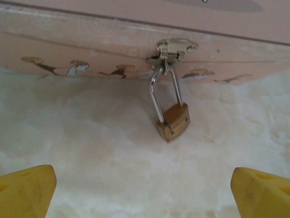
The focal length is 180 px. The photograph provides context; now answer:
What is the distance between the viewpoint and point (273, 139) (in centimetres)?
19.8

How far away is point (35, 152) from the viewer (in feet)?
0.446

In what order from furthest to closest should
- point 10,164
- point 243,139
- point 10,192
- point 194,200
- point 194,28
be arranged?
point 243,139 → point 194,200 → point 10,164 → point 194,28 → point 10,192

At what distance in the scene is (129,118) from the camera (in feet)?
0.520

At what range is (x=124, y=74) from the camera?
0.479 feet

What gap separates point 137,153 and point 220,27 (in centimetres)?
11.3

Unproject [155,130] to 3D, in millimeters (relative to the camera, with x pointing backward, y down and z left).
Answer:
(-163, 18, -12)

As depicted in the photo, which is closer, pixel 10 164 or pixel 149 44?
pixel 149 44

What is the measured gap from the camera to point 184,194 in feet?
0.537

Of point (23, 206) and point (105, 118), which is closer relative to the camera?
point (23, 206)

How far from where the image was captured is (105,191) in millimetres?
146

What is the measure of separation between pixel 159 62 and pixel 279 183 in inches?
3.31

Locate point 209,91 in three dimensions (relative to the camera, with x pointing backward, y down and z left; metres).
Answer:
(-0.183, -0.020, -0.069)

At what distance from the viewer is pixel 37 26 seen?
0.242ft

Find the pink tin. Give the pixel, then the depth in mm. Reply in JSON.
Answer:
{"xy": [90, 46], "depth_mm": 93}

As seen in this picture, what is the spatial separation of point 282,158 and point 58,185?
0.757ft

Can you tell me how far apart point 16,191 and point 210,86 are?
6.91 inches

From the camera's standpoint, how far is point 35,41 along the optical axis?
8.6cm

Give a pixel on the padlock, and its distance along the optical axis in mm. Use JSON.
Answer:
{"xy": [174, 123], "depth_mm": 143}
